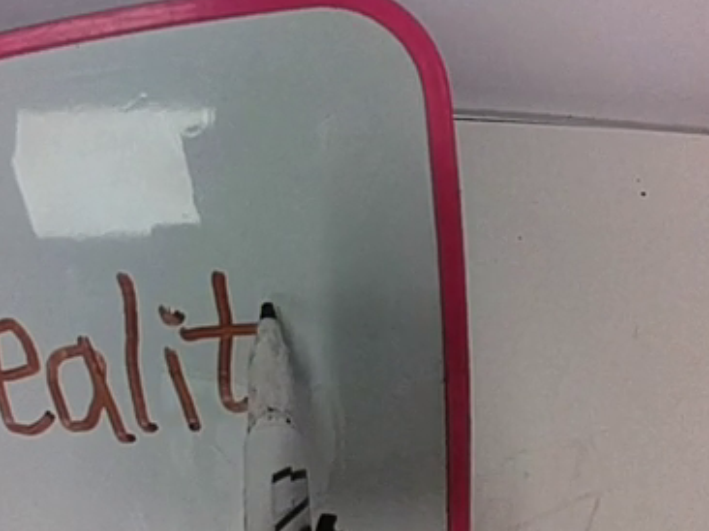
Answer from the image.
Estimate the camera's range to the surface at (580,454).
~33.0 cm.

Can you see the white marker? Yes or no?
Yes.

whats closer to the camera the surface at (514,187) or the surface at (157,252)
The surface at (157,252).

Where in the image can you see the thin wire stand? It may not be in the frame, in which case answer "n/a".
n/a

